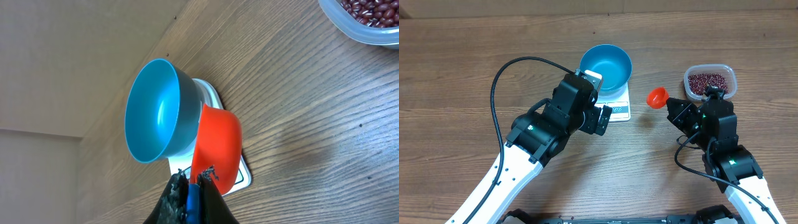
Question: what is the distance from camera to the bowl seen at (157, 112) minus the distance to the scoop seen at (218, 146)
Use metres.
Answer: Approximately 0.284 m.

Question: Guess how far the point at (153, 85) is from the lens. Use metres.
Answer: Approximately 0.385 m.

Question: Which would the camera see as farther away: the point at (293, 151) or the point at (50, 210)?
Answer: The point at (50, 210).

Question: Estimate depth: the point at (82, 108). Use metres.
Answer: Approximately 0.739 m.

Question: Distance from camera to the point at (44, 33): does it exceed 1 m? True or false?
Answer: False.

